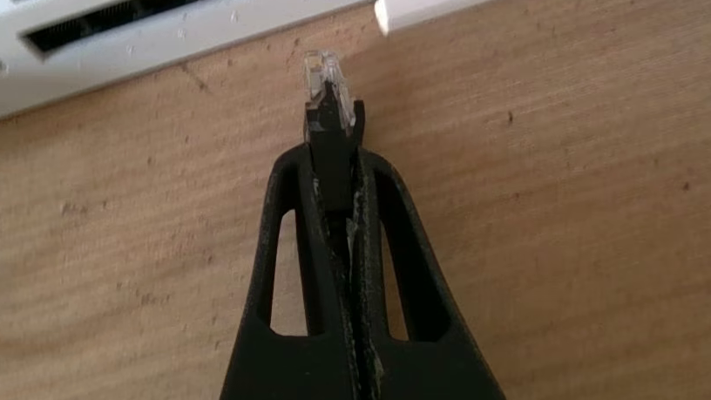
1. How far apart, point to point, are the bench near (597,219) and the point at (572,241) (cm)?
0.7 cm.
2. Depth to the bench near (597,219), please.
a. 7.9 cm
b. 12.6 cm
b
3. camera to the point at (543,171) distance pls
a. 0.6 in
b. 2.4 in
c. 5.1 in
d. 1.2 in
c
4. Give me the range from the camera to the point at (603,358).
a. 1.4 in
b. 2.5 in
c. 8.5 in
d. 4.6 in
d
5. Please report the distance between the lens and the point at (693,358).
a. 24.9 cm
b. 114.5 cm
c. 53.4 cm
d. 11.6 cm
d
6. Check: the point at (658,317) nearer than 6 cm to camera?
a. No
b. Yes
a
